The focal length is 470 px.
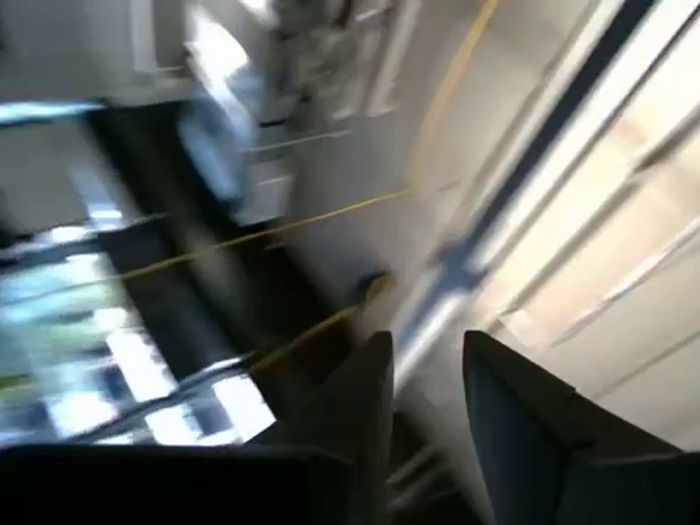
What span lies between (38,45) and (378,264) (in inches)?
117.49

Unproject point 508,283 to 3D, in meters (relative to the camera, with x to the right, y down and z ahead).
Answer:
(0.614, 0.082, 1.792)

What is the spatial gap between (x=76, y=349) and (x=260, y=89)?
1939 millimetres

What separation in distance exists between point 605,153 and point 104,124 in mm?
3595

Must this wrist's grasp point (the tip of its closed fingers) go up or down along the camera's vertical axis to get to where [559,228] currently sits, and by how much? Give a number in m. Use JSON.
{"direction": "up", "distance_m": 0.135}

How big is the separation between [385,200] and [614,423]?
91.28 inches

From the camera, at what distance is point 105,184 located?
11.478 feet

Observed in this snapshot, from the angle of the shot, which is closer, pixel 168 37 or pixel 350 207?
pixel 350 207

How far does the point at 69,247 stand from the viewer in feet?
10.65

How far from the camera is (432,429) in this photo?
276.8 cm

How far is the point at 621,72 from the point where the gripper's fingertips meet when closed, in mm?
1110

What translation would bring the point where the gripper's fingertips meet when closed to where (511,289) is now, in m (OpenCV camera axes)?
(0.607, 0.084, 1.682)

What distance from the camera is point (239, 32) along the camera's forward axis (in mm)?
2482

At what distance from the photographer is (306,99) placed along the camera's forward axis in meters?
2.40

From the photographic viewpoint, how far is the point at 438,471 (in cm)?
294.2

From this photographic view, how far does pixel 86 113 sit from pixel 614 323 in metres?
3.86

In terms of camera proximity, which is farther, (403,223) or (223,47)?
(223,47)

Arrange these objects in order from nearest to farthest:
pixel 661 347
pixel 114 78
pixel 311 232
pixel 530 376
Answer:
pixel 530 376 < pixel 661 347 < pixel 311 232 < pixel 114 78

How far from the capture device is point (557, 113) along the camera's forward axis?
106.8cm

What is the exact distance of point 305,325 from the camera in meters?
3.33

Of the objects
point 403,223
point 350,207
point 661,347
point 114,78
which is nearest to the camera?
point 661,347

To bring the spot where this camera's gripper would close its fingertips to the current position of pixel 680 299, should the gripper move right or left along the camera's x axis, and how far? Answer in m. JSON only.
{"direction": "right", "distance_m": 0.964}

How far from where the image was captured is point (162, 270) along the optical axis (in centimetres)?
331.0

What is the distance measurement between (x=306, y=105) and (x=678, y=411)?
206.5cm

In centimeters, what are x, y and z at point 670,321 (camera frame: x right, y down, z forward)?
(98.1, 18.1, 137.3)

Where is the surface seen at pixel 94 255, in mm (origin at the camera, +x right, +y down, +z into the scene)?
(-1699, -43, 3247)

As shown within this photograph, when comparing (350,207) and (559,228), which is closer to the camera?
(559,228)
